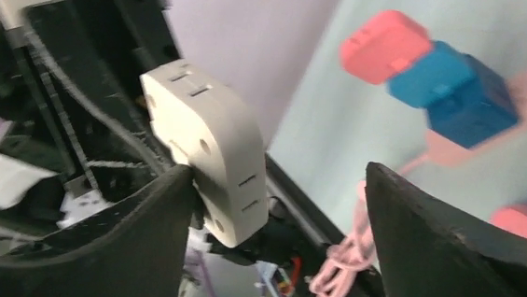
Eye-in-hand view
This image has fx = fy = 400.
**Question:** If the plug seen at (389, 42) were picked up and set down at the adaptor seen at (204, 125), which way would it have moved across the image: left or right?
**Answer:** Left.

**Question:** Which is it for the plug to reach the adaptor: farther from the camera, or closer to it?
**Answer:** Closer.

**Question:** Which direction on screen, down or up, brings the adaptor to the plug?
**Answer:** Up.

